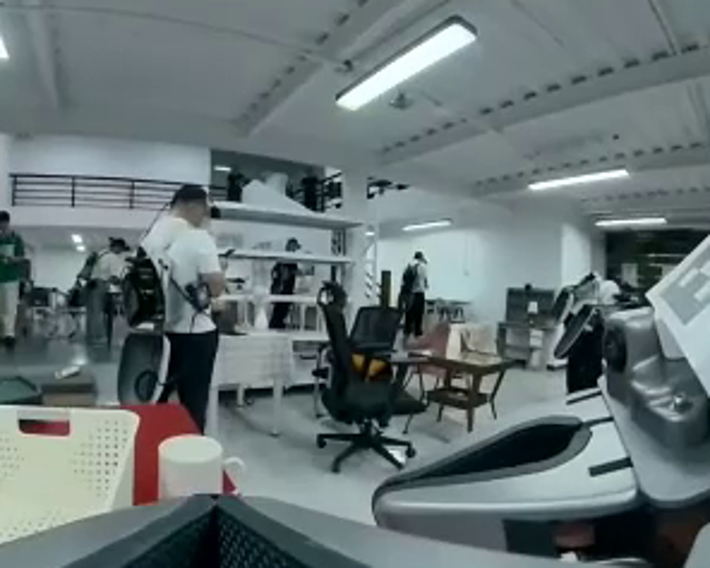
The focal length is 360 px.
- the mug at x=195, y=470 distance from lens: 35.8 cm
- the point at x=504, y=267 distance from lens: 608.7 cm
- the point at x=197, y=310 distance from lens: 167.6 cm
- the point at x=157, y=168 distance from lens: 477.4 cm
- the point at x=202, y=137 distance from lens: 341.9 cm
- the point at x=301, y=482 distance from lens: 192.9 cm
